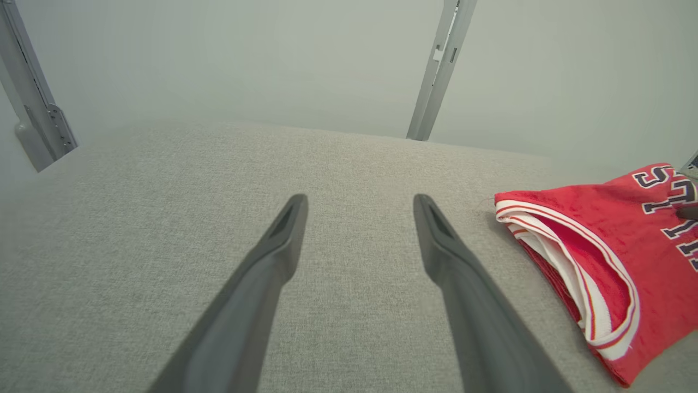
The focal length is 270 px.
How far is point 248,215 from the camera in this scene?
0.854 feet

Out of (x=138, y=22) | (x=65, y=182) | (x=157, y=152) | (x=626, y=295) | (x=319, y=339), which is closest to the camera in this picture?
(x=319, y=339)

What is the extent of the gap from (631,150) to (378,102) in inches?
35.38

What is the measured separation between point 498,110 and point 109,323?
35.47 inches

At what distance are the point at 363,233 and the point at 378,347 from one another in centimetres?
10.3

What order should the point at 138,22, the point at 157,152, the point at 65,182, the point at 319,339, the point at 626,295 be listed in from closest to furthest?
the point at 319,339, the point at 626,295, the point at 65,182, the point at 157,152, the point at 138,22

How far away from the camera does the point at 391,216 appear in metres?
0.29

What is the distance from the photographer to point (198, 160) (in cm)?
32.6

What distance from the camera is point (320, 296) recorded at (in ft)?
0.68

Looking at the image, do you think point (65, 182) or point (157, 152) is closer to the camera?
point (65, 182)

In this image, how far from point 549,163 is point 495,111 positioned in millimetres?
330

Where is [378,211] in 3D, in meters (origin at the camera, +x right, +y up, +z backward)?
(0.032, -0.028, -0.291)

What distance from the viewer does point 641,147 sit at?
0.86 m

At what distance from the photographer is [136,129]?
39.3 cm

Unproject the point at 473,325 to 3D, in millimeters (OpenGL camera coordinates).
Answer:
(29, -33, -61)

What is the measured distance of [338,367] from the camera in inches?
6.82

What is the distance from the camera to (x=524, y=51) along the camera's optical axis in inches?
26.62

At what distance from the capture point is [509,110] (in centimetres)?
77.0

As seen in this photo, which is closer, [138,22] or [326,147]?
[326,147]

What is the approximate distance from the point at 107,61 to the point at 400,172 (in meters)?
0.75

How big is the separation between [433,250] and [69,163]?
0.43 meters

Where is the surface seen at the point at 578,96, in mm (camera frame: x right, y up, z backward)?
(664, 262, -750)
